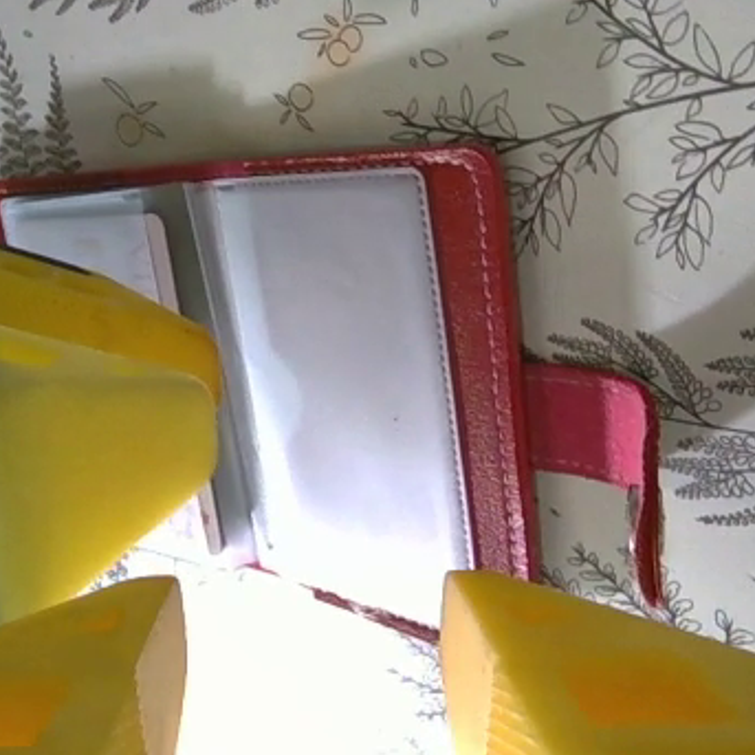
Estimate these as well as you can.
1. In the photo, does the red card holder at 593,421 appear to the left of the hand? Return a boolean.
False
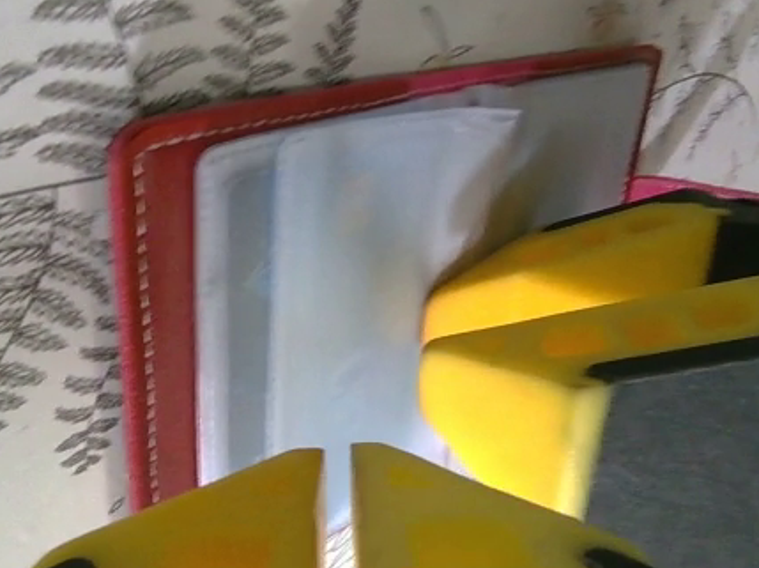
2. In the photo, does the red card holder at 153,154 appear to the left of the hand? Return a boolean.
True
